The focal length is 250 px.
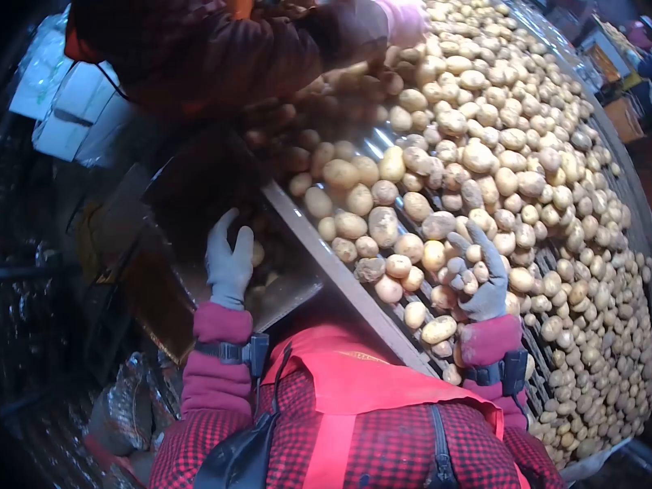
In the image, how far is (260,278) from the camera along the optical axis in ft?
2.24

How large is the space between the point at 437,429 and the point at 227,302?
1.011 feet

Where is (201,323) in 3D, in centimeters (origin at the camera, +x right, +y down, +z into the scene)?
(-18.3, 11.3, 32.2)

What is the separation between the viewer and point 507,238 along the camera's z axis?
35.8 cm

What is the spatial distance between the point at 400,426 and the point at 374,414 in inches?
1.06

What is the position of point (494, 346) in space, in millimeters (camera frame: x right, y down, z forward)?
(246, 152, 285)

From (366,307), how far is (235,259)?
212 mm

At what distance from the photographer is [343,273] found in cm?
37.8

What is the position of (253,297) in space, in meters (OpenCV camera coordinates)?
(-0.199, 0.143, 0.658)

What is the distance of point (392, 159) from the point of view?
397 mm

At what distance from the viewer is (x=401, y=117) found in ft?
1.33

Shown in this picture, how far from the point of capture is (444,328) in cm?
36.9

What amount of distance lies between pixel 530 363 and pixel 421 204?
42.1cm

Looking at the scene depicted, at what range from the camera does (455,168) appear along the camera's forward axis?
0.37m

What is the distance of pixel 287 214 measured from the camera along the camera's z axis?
385 mm

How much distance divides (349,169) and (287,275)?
1.058 ft

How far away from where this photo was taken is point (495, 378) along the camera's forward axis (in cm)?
27.4

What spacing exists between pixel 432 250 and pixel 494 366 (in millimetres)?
217
